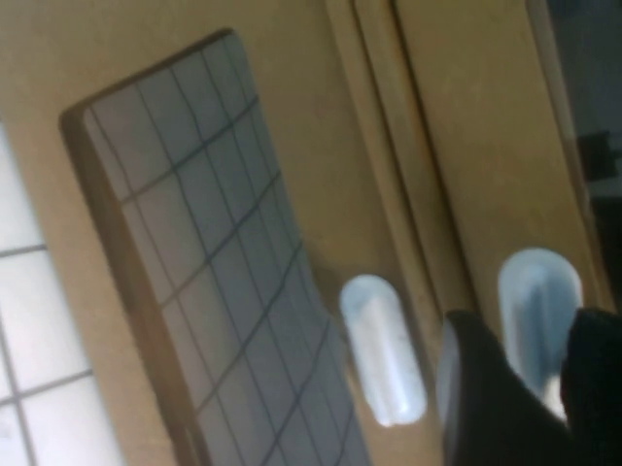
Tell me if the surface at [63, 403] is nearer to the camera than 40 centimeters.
yes
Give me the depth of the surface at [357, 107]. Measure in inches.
approx. 5.3 inches
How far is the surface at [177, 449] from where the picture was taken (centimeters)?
approx. 20.7 centimeters
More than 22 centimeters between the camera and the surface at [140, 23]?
no
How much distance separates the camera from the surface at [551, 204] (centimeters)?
approx. 11.9 centimeters
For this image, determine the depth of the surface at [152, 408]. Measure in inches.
approx. 8.2 inches
